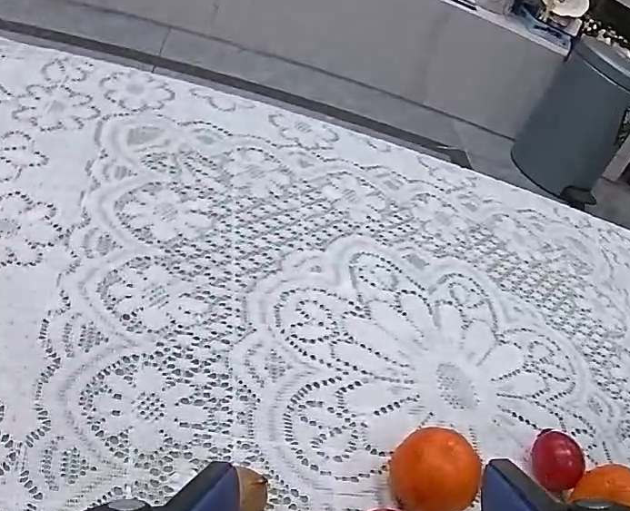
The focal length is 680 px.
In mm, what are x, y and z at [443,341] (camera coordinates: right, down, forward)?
(80, 54, 418)

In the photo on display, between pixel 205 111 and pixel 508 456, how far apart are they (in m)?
0.346

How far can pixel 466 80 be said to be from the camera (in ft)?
5.930

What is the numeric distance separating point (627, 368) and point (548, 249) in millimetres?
136

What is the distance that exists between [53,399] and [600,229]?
1.825 feet

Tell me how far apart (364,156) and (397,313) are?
0.190 metres

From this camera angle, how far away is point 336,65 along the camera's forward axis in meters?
1.766

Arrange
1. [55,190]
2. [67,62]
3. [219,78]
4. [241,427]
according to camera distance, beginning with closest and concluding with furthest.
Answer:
[241,427]
[55,190]
[67,62]
[219,78]

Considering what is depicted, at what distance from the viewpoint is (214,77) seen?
1.526 m

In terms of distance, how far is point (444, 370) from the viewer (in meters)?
0.394

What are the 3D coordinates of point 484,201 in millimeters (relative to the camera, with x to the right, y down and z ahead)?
(150, -49, 591)

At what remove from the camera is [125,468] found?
0.273 m

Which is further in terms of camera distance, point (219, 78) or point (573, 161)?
point (573, 161)

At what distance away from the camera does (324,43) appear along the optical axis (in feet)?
5.642

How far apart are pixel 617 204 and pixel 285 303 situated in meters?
1.799

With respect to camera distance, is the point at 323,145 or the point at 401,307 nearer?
the point at 401,307

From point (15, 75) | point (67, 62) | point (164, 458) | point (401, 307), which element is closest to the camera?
point (164, 458)

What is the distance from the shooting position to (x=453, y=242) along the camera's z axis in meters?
0.514

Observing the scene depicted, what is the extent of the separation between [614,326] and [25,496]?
45.5cm

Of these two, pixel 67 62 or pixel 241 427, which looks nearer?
pixel 241 427

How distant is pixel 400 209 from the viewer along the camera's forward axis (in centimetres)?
52.3

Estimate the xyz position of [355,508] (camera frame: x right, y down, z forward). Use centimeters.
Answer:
(1.8, 11.7, 30.0)

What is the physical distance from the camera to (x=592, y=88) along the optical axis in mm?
1601
